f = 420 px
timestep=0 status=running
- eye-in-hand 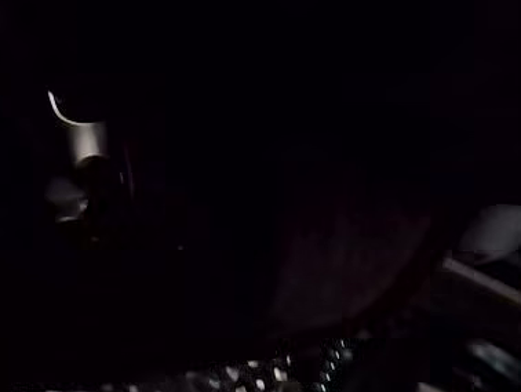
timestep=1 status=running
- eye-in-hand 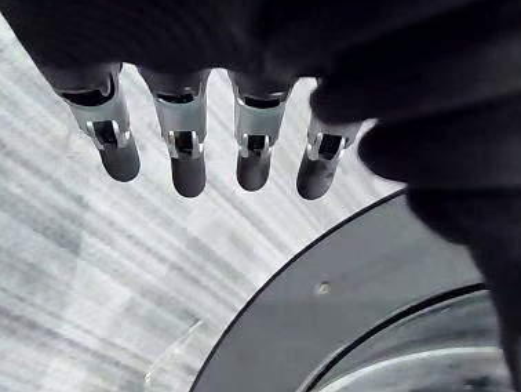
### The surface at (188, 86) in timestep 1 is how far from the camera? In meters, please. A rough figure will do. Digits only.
0.14

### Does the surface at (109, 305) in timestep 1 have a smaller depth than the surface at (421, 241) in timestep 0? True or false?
false

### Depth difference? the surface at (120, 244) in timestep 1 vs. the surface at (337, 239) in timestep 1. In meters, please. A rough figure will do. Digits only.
0.26

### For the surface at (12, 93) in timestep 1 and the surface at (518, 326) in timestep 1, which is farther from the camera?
surface at (12, 93) in timestep 1

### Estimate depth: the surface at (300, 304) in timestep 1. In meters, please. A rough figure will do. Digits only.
0.19

